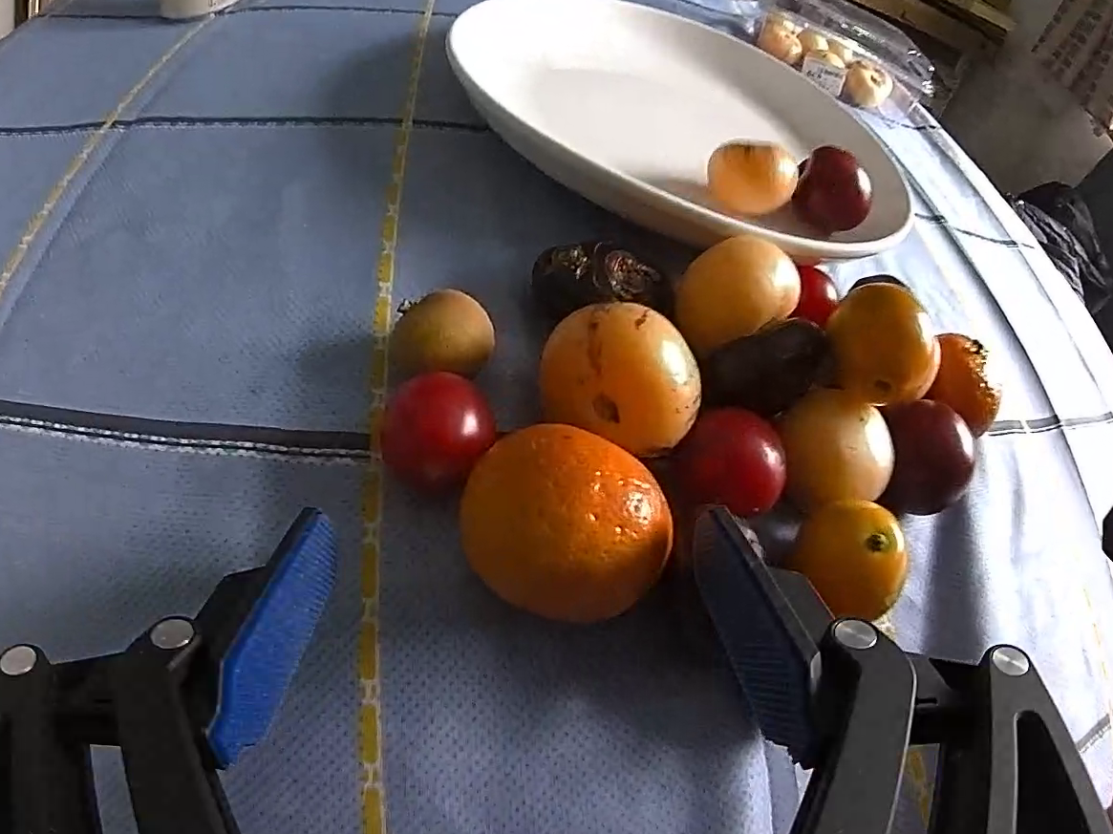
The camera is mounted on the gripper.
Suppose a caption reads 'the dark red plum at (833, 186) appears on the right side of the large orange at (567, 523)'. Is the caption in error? no
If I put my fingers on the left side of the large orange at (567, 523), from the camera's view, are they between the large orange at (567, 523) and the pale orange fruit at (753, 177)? no
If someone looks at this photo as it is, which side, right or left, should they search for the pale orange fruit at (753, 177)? right
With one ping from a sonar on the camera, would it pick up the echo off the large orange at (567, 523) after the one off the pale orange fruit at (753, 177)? no
